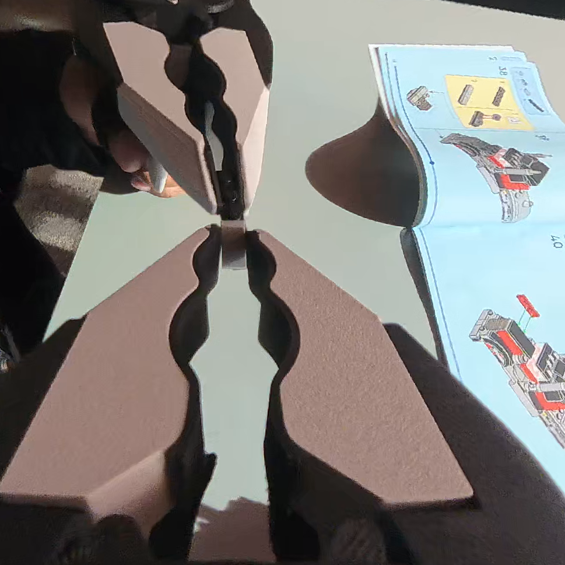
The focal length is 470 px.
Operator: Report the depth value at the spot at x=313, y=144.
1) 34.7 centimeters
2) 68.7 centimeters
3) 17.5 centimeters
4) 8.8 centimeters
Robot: 1
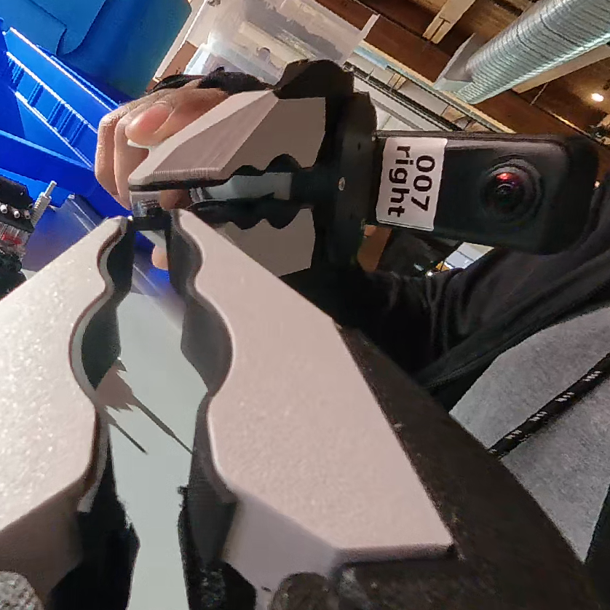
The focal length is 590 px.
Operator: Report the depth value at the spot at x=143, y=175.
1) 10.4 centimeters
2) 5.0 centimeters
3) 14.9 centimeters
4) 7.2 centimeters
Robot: 3
